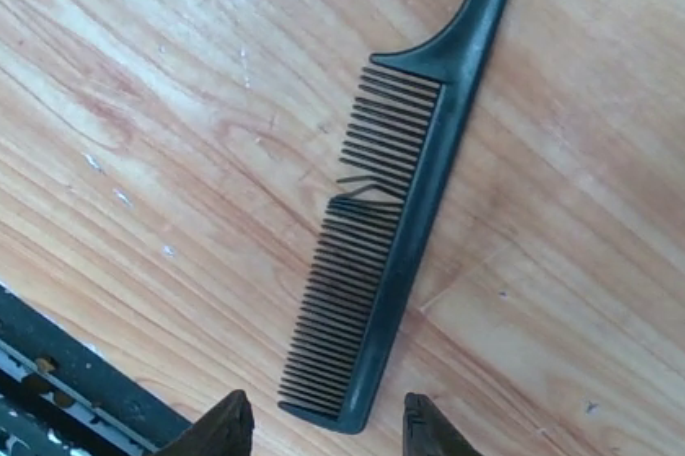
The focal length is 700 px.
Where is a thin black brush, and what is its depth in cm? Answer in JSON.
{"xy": [418, 83], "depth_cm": 15.1}
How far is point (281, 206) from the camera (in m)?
0.17
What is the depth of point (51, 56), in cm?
16.0
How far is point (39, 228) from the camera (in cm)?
17.9
